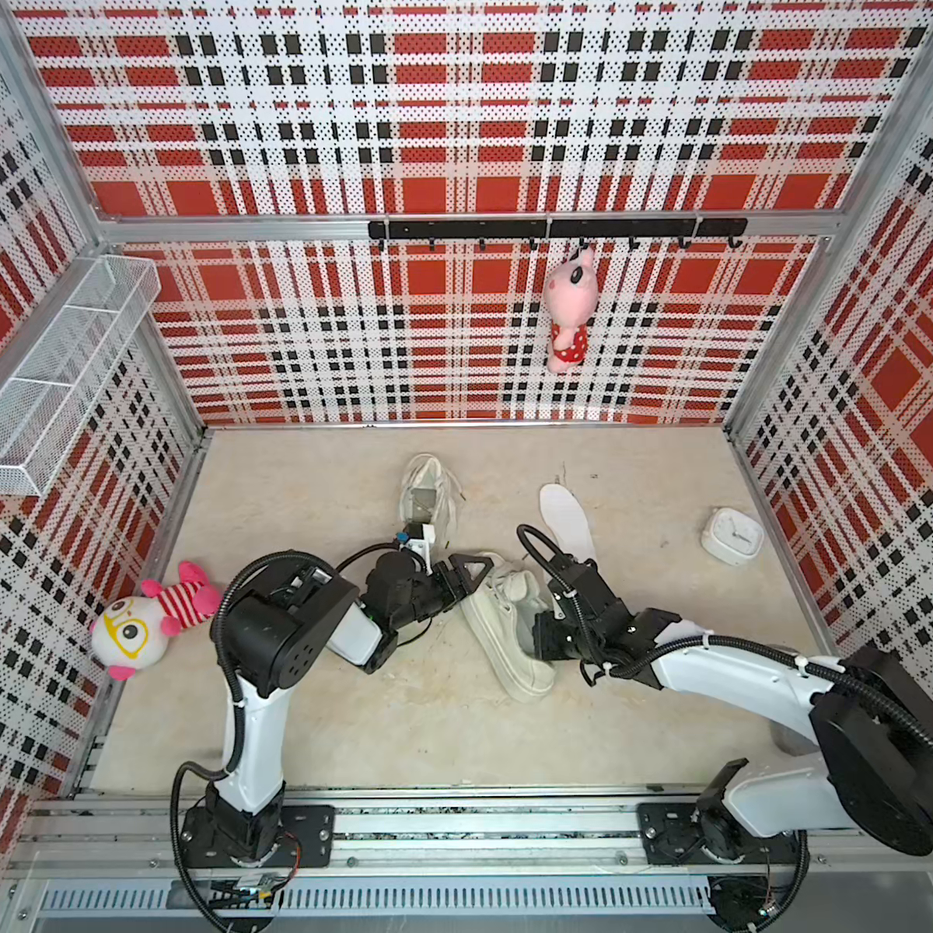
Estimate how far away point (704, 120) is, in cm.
81.2
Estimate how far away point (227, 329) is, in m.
1.090
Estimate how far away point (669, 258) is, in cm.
98.5
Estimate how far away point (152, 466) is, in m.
1.121
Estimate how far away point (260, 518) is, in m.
1.090
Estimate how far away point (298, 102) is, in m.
0.790
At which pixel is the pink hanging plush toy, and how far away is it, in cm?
(571, 288), 91.7 cm
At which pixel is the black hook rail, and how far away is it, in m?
(482, 229), 0.896 m
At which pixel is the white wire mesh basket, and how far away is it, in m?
(47, 396), 0.753 m
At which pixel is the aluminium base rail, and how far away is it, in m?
(386, 863), 0.740 m
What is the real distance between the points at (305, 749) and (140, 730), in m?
0.249
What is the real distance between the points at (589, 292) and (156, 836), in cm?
101.6
